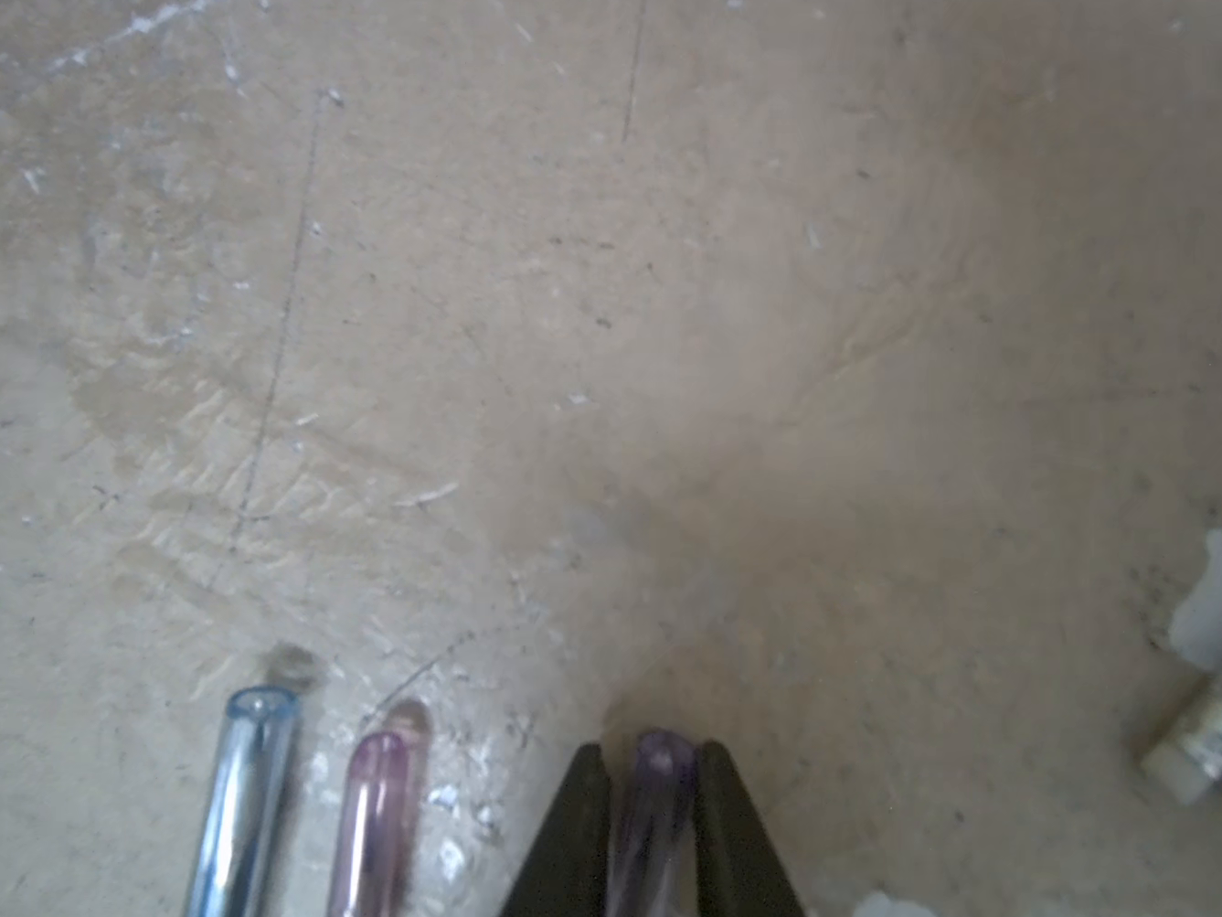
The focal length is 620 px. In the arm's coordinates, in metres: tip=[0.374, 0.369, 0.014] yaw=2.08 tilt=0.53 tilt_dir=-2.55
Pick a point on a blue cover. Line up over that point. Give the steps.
Blue cover: pixel (243, 797)
Spot straight below the gripper: (651, 780)
Offset right in the picture ≈ -0.064 m
Offset up in the picture ≈ -0.003 m
Picture right, in the arm's axes = (cos(yaw), sin(yaw)) = (cos(2.08), sin(2.08)) = (-0.487, 0.873)
Picture up, in the arm's axes = (-sin(yaw), cos(yaw)) = (-0.873, -0.487)
Move = offset right × picture right + offset up × picture up = -0.064 × (-0.487, 0.873) + (-0.003) × (-0.873, -0.487) = (0.034, -0.054) m
Goal = tip + move = (0.374, 0.369) + (0.034, -0.054) = (0.408, 0.315) m
Distance to move = √(0.034² + (-0.054)²) = 0.064 m
Lined up to begin with (within 0.02 m)? 0.064 ≥ 0.02, so no
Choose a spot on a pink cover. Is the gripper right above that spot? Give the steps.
Pink cover: pixel (371, 825)
Spot straight below the gripper: (651, 780)
Offset right in the picture ≈ -0.044 m
Offset up in the picture ≈ -0.007 m
Picture right, in the arm's axes = (cos(yaw), sin(yaw)) = (cos(2.08), sin(2.08)) = (-0.487, 0.873)
Picture up, in the arm's axes = (-sin(yaw), cos(yaw)) = (-0.873, -0.487)
Move = offset right × picture right + offset up × picture up = -0.044 × (-0.487, 0.873) + (-0.007) × (-0.873, -0.487) = (0.028, -0.035) m
Goal = tip + move = (0.374, 0.369) + (0.028, -0.035) = (0.402, 0.334) m
Distance to move = √(0.028² + (-0.035)²) = 0.045 m
Lined up (within 0.02 m)? 0.045 ≥ 0.02, so no
